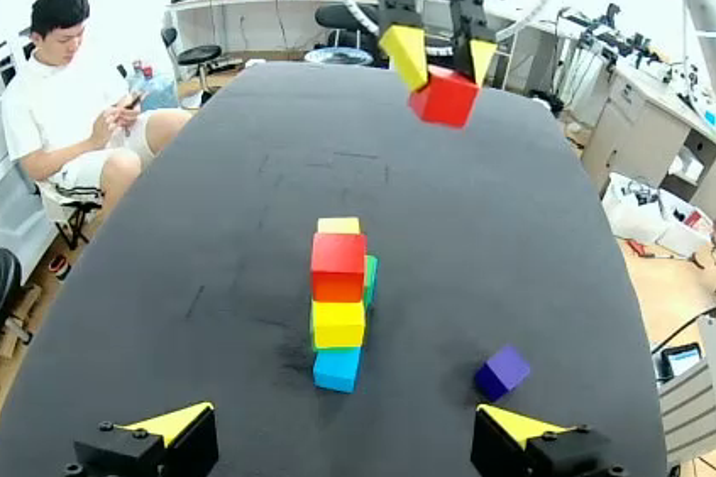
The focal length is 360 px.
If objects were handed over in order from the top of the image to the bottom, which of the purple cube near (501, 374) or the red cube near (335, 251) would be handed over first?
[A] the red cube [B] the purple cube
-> [A]
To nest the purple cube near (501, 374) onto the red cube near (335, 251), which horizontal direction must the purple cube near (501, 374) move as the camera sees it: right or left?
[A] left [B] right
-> [A]
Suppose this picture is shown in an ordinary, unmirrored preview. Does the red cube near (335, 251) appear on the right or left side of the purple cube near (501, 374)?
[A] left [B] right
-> [A]
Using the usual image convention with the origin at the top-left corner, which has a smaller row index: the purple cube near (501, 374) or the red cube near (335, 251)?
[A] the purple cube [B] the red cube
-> [B]
